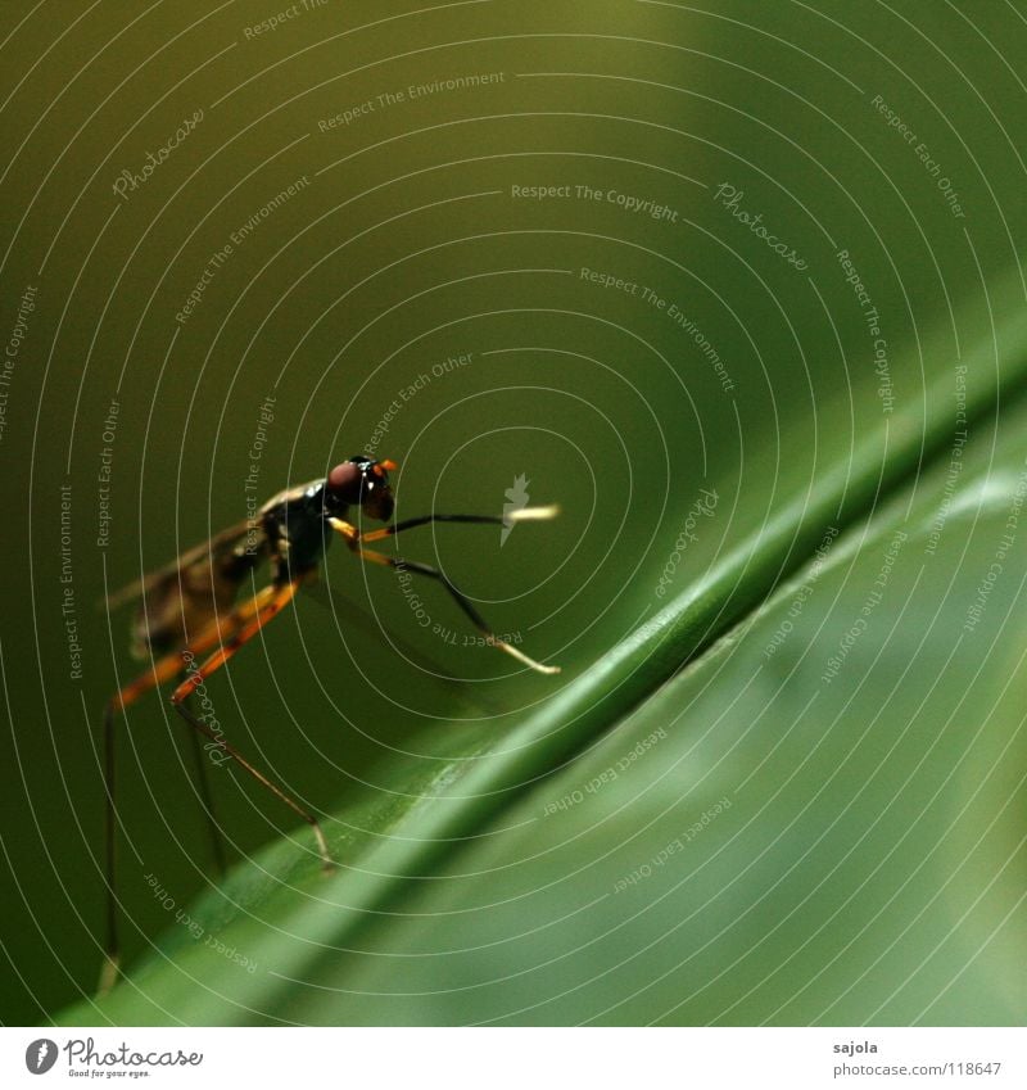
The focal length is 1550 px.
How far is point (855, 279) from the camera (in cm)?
3.4
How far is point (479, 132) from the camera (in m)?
0.04
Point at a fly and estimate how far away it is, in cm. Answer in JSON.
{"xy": [224, 628], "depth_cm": 3.6}
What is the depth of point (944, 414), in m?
0.03
